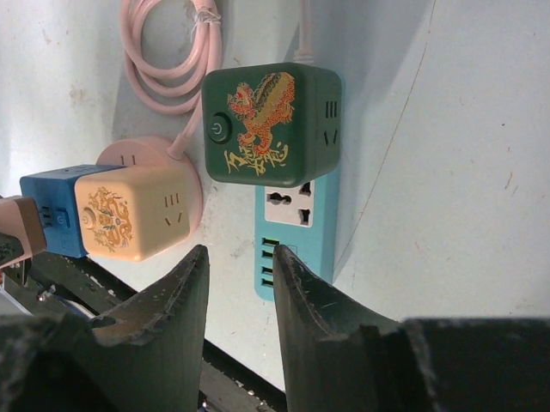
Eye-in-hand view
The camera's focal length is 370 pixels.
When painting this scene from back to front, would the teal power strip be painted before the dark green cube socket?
yes
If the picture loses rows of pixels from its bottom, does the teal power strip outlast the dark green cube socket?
no
